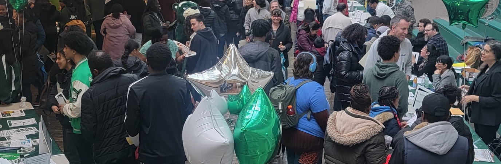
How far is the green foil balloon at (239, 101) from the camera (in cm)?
344.5
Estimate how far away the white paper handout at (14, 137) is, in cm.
417.6
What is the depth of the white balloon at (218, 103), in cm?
325.8
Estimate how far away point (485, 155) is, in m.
3.85
